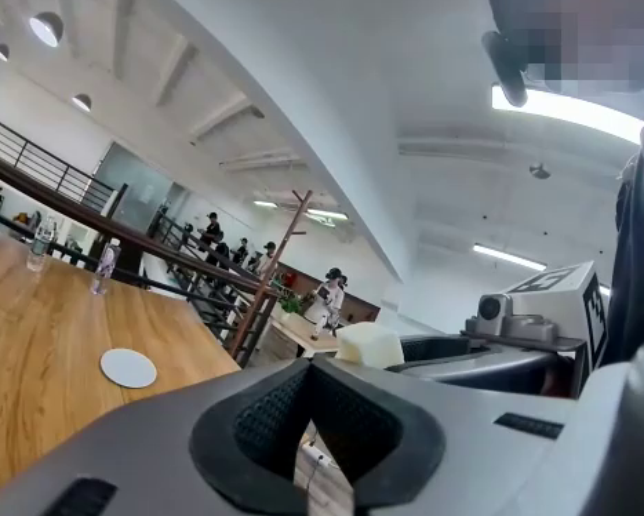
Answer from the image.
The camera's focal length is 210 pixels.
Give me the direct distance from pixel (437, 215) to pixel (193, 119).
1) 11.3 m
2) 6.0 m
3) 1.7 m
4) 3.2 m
2)
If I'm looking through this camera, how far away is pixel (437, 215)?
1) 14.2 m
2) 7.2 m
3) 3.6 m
3)
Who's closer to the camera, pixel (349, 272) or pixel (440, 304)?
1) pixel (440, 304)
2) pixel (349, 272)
1)
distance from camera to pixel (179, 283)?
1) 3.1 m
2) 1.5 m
1)
